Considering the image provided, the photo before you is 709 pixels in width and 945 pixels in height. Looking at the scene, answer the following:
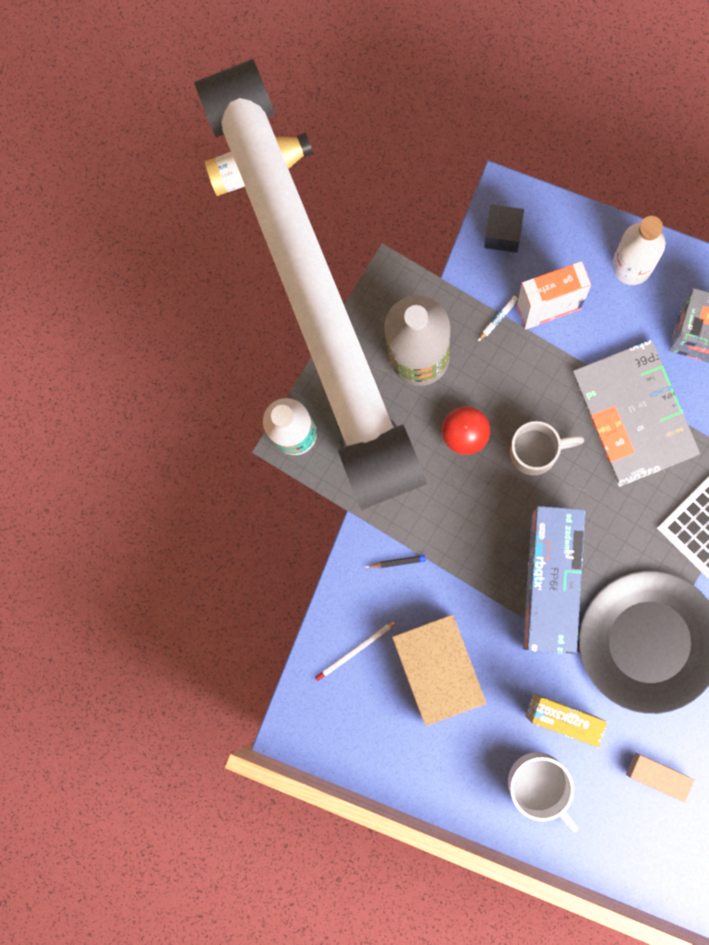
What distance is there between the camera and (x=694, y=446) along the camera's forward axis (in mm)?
2435

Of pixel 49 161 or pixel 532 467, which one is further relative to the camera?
pixel 49 161

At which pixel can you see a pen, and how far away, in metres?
[354, 651], 2.449 metres

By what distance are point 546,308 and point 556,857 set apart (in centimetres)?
78.4

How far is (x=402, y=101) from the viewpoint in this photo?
315.1 cm

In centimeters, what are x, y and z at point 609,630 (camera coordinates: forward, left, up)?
(243.3, -36.8, -22.8)

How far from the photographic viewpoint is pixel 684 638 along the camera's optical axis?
242.6 cm

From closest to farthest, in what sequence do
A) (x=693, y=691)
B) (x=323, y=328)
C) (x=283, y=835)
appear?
(x=323, y=328), (x=693, y=691), (x=283, y=835)

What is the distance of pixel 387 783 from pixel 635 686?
384 mm

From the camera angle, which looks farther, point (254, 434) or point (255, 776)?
point (254, 434)

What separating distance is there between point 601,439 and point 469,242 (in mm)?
354

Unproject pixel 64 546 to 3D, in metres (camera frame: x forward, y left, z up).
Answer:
(3.102, 0.534, -0.137)

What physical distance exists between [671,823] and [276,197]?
3.652 ft

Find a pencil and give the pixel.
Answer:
[399,562]

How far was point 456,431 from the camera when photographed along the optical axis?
241.4 centimetres

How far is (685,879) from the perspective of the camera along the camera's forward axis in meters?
2.400

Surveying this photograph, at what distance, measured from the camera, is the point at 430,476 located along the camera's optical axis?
8.113ft

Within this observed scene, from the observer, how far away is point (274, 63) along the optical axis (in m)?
3.171

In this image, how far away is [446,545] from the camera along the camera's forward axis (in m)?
2.462
